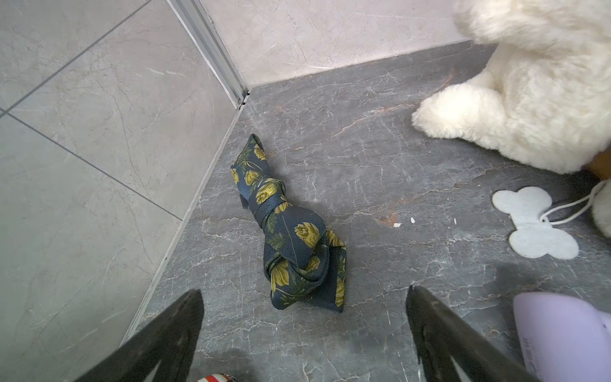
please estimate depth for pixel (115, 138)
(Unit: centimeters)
approximately 28.2 centimeters

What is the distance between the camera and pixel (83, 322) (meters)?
approximately 0.248 meters

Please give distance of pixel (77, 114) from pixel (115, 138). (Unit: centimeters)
approximately 4.2 centimeters

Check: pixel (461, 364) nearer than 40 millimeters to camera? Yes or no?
no

